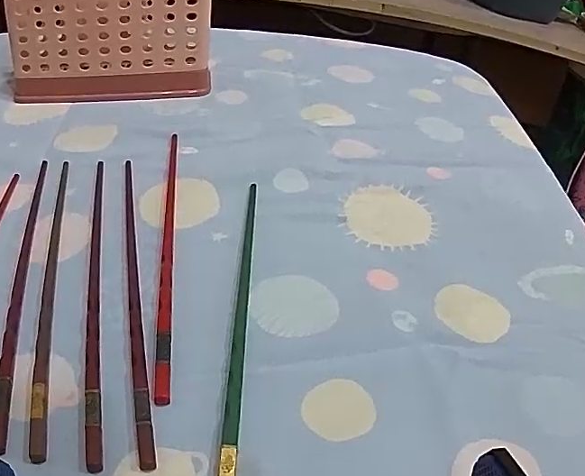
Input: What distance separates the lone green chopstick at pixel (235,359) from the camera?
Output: Around 27.0 cm
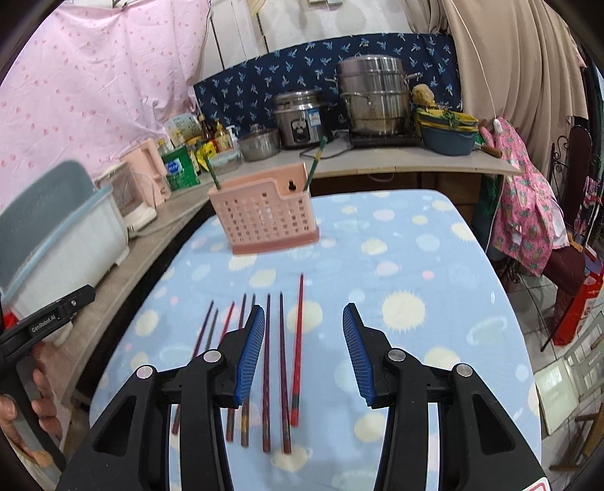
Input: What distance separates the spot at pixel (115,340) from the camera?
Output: Around 35.4 cm
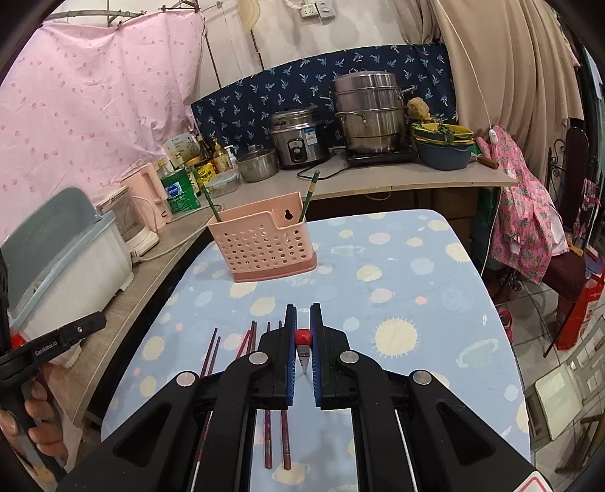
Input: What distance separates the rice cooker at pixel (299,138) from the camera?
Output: Around 89.9 cm
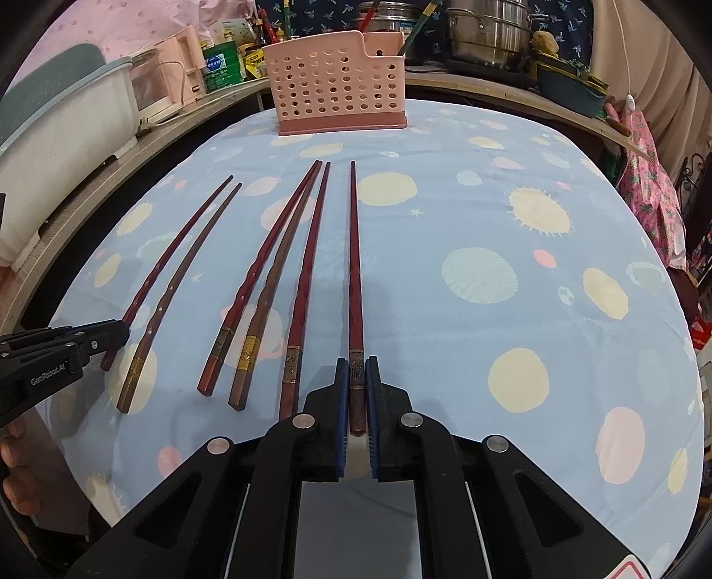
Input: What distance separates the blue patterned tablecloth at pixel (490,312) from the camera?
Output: Around 14.3 cm
